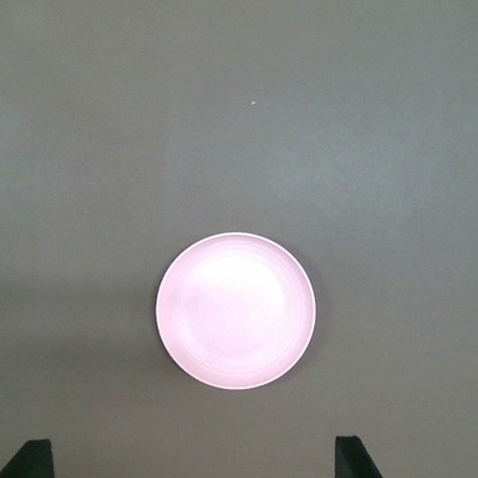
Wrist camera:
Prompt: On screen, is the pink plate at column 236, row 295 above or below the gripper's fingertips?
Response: Above.

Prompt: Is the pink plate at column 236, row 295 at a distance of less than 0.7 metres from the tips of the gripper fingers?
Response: Yes.

